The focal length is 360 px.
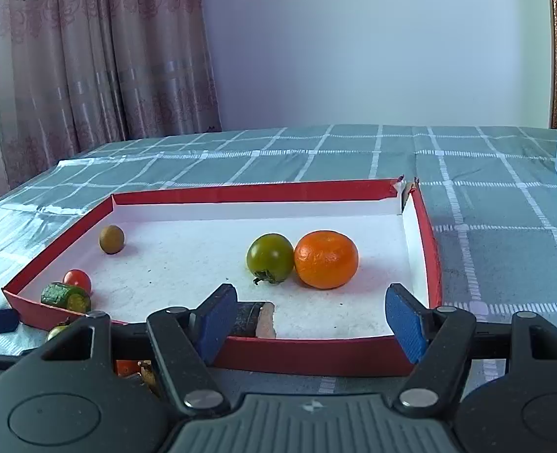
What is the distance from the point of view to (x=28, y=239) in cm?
39.6

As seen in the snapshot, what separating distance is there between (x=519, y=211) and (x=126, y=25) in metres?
1.190

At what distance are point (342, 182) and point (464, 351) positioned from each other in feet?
0.904

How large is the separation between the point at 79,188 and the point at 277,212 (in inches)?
15.13

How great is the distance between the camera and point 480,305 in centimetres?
21.4

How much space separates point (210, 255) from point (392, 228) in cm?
16.1

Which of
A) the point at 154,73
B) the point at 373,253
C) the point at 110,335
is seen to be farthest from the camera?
the point at 154,73

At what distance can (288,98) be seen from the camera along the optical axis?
50.21 inches

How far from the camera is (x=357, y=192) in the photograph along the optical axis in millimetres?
334

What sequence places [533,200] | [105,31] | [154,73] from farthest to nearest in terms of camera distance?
[154,73] > [105,31] > [533,200]

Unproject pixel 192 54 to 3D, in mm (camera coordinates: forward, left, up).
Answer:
(1342, 359, 686)

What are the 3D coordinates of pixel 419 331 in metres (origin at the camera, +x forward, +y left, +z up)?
(0.094, -0.039, -0.030)

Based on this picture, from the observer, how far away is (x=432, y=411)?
0.175 feet

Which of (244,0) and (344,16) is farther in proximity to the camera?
(244,0)

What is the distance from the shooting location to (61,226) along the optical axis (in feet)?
1.373

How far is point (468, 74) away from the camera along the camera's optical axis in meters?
0.910

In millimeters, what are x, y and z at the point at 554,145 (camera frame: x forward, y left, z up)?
(466, -449, 127)

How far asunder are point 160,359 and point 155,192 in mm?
338

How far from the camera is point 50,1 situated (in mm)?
772

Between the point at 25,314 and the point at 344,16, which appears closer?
the point at 25,314

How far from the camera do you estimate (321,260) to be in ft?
0.812

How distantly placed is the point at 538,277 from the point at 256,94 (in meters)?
1.272

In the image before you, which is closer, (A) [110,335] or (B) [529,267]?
(A) [110,335]
